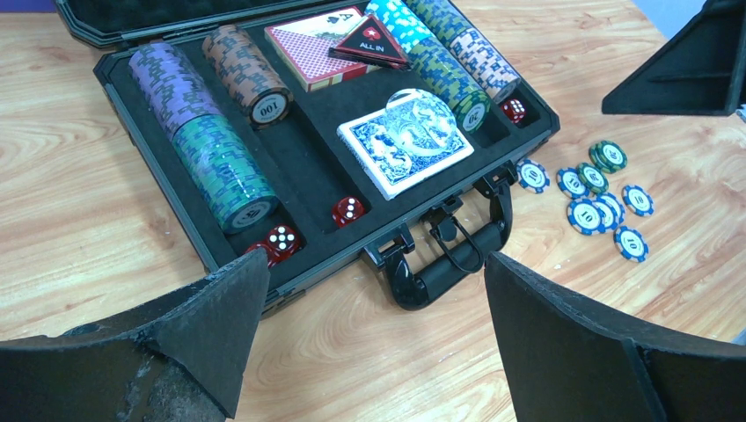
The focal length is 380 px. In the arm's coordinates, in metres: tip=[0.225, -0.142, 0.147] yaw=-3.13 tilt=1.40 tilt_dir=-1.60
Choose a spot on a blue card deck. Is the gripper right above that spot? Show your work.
Blue card deck: pixel (406, 145)
Spot straight below the gripper: (328, 331)
Offset right in the picture ≈ 0.040 m
Offset up in the picture ≈ 0.124 m
Picture right, in the arm's axes = (cos(yaw), sin(yaw)) = (cos(-3.13), sin(-3.13)) = (-1.000, -0.012)
Picture up, in the arm's axes = (-sin(yaw), cos(yaw)) = (0.012, -1.000)
Move = offset right × picture right + offset up × picture up = 0.040 × (-1.000, -0.012) + 0.124 × (0.012, -1.000) = (-0.039, -0.124) m
Target = tip + move = (0.225, -0.142) + (-0.039, -0.124) = (0.186, -0.266) m
Length of the move = √((-0.039)² + (-0.124)²) = 0.130 m
Lined up (within 0.02 m)? 0.130 ≥ 0.02, so no
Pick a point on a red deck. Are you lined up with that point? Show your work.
Red deck: pixel (307, 47)
Spot straight below the gripper: (328, 331)
Offset right in the picture ≈ -0.040 m
Offset up in the picture ≈ 0.203 m
Picture right, in the arm's axes = (cos(yaw), sin(yaw)) = (cos(-3.13), sin(-3.13)) = (-1.000, -0.012)
Picture up, in the arm's axes = (-sin(yaw), cos(yaw)) = (0.012, -1.000)
Move = offset right × picture right + offset up × picture up = -0.040 × (-1.000, -0.012) + 0.203 × (0.012, -1.000) = (0.042, -0.203) m
Target = tip + move = (0.225, -0.142) + (0.042, -0.203) = (0.267, -0.345) m
Length of the move = √(0.042² + (-0.203)²) = 0.207 m
Lined up (within 0.02 m)? 0.207 ≥ 0.02, so no
